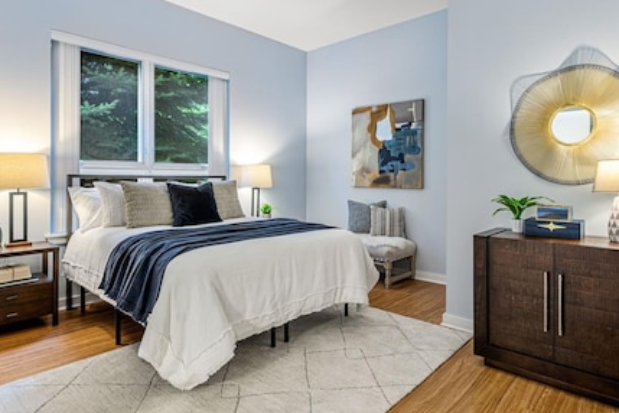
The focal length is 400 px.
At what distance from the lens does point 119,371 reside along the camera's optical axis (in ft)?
8.46

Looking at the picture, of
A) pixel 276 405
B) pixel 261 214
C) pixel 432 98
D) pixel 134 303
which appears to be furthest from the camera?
pixel 261 214

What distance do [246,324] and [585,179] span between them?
2325mm

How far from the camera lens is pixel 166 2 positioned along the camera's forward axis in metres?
4.36

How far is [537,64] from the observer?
260 centimetres

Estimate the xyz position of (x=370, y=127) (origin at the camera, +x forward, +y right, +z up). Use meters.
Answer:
(5.01, 0.80, 1.01)

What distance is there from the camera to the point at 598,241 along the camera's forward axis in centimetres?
216

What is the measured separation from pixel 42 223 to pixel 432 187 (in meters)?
3.82

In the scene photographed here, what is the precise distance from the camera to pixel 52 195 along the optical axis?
377 cm

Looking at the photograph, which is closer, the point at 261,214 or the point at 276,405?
the point at 276,405

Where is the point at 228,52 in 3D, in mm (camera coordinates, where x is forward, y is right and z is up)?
(4968, -976, 1913)

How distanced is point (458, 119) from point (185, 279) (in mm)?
2290

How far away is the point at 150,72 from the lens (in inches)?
172

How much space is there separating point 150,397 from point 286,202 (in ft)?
11.9

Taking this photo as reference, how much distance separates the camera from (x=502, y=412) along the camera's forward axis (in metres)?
2.01

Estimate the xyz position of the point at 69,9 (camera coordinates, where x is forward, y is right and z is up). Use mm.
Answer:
(3727, -2135, 1783)

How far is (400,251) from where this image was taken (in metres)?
4.32

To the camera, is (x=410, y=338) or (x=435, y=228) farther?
(x=435, y=228)

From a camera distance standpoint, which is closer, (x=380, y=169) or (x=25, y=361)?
(x=25, y=361)

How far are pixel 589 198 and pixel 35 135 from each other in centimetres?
435

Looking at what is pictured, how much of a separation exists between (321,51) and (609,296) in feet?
15.7

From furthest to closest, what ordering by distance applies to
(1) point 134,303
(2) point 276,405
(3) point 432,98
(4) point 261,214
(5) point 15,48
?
(4) point 261,214, (3) point 432,98, (5) point 15,48, (1) point 134,303, (2) point 276,405

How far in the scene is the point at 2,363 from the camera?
2.77 m
